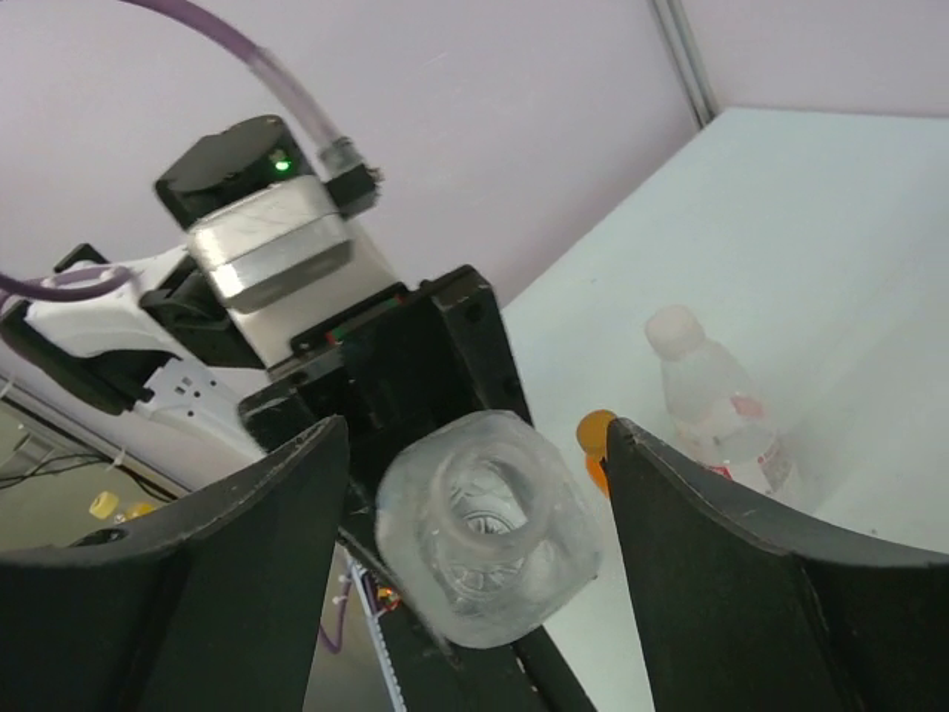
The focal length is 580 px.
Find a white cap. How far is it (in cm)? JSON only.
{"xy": [673, 330], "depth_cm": 36.0}
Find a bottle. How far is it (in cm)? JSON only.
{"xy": [727, 430], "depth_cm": 39.2}
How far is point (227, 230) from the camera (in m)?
0.171
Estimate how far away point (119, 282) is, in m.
0.375
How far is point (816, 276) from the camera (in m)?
0.611
